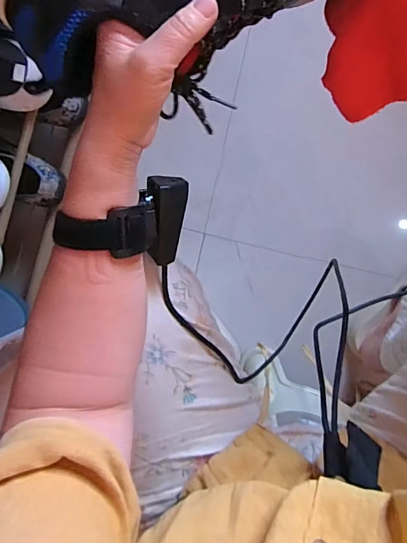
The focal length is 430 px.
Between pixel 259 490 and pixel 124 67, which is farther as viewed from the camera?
pixel 259 490

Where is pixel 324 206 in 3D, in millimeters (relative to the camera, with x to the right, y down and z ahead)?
(217, -125, 757)

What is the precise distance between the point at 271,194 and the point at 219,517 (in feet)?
1.858

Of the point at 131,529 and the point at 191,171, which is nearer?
the point at 131,529

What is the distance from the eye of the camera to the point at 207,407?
0.441 metres

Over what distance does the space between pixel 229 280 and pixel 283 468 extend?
42.0 centimetres

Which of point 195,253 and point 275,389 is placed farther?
point 195,253

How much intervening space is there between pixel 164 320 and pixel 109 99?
0.203 meters

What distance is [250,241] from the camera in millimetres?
786

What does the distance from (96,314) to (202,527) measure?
14.2 centimetres

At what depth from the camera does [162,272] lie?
385 mm

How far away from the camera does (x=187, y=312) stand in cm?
41.3

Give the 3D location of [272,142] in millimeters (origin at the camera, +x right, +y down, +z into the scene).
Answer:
(125, -239, 743)

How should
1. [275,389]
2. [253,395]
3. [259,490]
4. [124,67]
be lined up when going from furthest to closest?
[275,389], [253,395], [259,490], [124,67]

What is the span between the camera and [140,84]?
0.807ft

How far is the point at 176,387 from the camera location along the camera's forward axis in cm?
41.3

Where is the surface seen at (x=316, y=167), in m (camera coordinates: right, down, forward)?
(0.201, -0.193, 0.742)

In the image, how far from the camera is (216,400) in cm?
45.0

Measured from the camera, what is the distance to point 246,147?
0.755 metres

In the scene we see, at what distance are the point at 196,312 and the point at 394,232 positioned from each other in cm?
46.0

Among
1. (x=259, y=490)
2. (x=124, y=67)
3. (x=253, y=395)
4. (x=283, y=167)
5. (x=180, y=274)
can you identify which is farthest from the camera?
(x=283, y=167)

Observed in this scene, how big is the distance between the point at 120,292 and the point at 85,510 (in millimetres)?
125

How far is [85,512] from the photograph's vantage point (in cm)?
26.6
